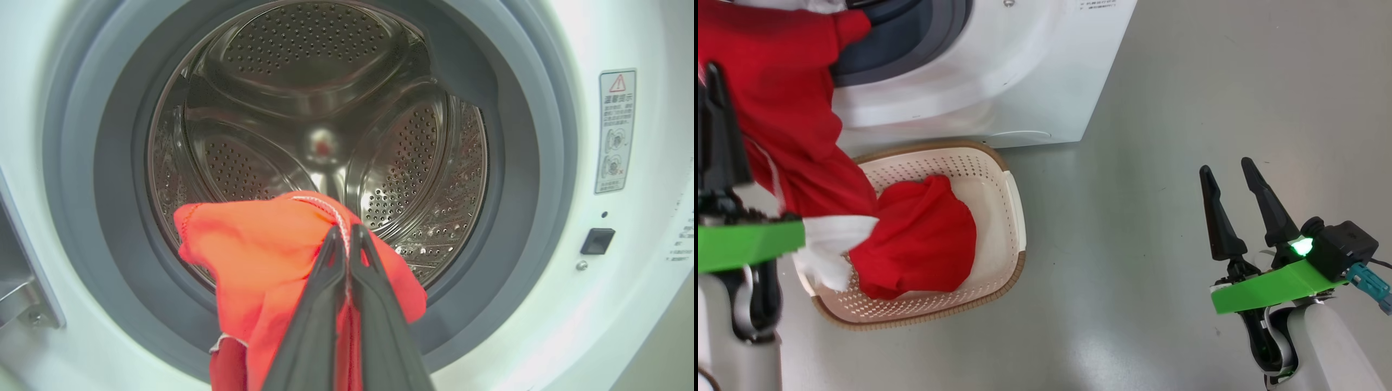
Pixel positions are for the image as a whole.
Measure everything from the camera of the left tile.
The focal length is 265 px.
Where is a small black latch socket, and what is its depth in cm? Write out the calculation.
Position in the image: (596, 242)
Endpoints: (591, 255), (603, 228)
Size in the image = √((603 − 591)² + (255 − 228)²) = 30 px
True size ≈ 1.9 cm
Distance = focal length × true size ÷ size in the image = 265 × 1.9 ÷ 30 = 16.8 cm
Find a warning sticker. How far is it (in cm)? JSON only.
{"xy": [615, 129], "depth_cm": 14.0}
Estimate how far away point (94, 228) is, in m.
0.15
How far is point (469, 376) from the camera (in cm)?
20.7
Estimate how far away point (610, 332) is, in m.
0.19
